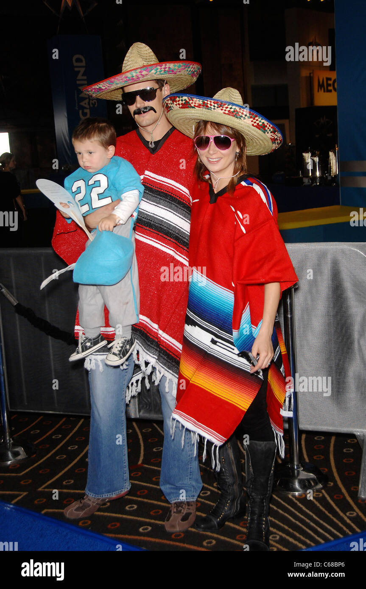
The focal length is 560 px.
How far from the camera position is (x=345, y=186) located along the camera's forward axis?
607 centimetres

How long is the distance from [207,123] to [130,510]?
1.73 metres

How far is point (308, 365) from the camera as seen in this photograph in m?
2.86

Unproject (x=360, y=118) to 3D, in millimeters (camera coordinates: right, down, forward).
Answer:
(1838, -1818, 5824)

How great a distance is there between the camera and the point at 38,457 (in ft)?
10.6

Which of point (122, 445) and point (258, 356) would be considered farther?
point (122, 445)

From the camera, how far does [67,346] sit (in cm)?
350

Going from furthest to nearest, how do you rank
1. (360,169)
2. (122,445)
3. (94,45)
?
1. (94,45)
2. (360,169)
3. (122,445)

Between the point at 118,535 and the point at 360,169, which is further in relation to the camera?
the point at 360,169

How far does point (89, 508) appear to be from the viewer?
8.35 ft

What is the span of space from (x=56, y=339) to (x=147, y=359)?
123 cm

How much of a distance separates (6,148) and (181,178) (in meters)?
20.0

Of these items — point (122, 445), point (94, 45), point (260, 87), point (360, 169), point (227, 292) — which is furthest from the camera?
point (260, 87)

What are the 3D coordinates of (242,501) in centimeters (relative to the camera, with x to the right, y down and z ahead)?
(26, 91, 247)

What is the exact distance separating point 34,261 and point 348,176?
3.93 m

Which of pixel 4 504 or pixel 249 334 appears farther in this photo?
pixel 4 504

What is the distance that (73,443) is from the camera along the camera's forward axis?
340 cm

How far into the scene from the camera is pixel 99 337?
7.77 ft

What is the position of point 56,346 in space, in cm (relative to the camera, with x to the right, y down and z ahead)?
(-79, 33, 353)

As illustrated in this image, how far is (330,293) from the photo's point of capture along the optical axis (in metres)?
2.74

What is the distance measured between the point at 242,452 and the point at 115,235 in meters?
1.59

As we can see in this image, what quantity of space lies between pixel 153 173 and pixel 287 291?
33.5 inches

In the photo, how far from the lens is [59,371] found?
3.54m
